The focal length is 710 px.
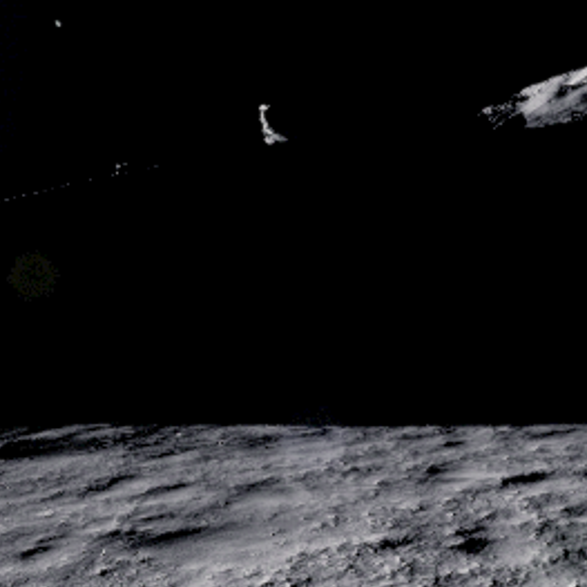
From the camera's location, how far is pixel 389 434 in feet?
37.3

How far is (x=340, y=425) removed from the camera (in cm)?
1222

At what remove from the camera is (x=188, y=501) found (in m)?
8.29

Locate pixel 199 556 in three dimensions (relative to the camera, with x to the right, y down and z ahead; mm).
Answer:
(-896, 2503, 6465)

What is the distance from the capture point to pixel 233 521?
7449 mm

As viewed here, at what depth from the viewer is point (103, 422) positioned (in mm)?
13807

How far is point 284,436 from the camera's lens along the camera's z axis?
38.4 ft

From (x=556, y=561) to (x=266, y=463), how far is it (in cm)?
481

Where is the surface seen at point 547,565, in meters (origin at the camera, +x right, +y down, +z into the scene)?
(1.86, 2.11, 5.74)

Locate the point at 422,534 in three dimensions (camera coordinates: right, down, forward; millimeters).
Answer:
(1110, 2229, 6652)

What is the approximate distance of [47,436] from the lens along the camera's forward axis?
12.9 meters

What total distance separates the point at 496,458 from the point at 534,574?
3.92 m

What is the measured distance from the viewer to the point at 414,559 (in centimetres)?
601

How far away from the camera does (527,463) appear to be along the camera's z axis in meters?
9.10
